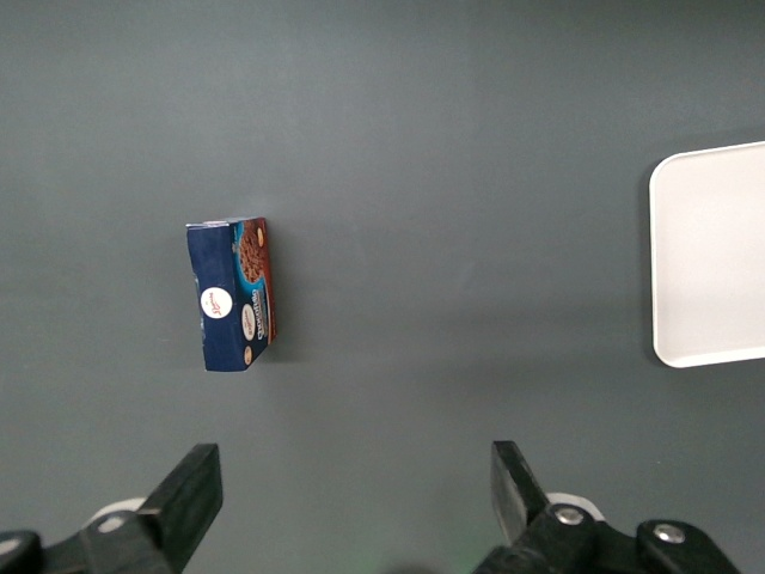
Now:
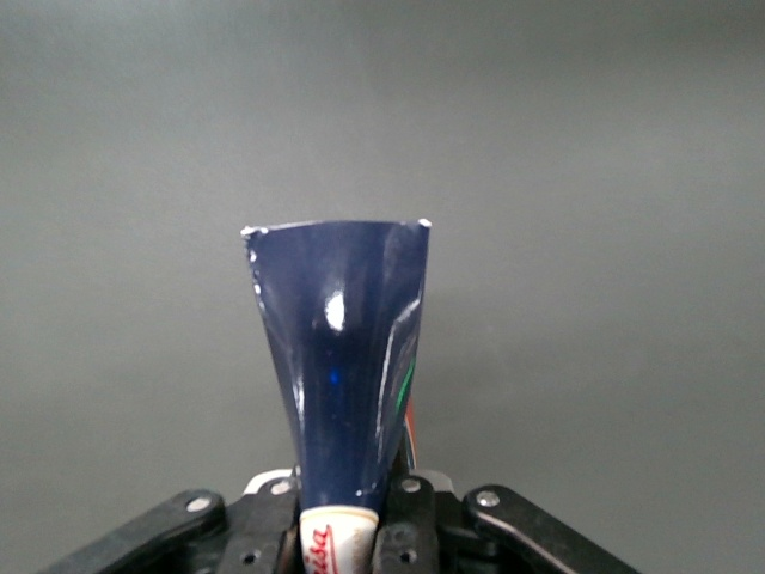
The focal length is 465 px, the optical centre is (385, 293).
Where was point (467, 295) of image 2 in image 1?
[346, 213]
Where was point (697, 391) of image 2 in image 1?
[531, 331]
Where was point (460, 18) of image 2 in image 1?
out of view
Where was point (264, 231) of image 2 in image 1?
moved
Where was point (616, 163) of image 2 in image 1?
[497, 120]
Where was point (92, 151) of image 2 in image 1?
[59, 42]
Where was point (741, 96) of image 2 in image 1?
[631, 75]
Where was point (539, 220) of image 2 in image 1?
[417, 160]
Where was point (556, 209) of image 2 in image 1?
[434, 153]
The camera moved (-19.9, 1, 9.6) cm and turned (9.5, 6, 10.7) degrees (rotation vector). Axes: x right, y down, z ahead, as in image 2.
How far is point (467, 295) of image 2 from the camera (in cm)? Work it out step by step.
Same point in image 1: (346, 213)
Lens distortion: small
With the camera's turn undone = (346, 213) rotated by (-9.5, -6, -10.7) degrees = (290, 303)
Parallax in x = 290 - 467 = -177 px
Pixels from centre = 290 - 385 = -95 px
Depth = (focal length * move right - pixels from centre * move ahead) / parallax = (465 * (-19.9) - (-95) * 9.6) / (-177) = (-9253.5 - (-912)) / (-177) = -8341.5 / (-177) = 47.1 cm
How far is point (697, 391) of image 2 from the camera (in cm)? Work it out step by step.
Same point in image 1: (531, 331)
Lens distortion: small
With the camera's turn undone = (531, 331) rotated by (-9.5, -6, -10.7) degrees = (493, 384)
Parallax in x = 493 - 697 = -204 px
Pixels from centre = 493 - 385 = 108 px
Depth = (focal length * move right - pixels from centre * move ahead) / parallax = (465 * (-19.9) - 108 * 9.6) / (-204) = (-9253.5 - 1036.8) / (-204) = -10290.3 / (-204) = 50.4 cm
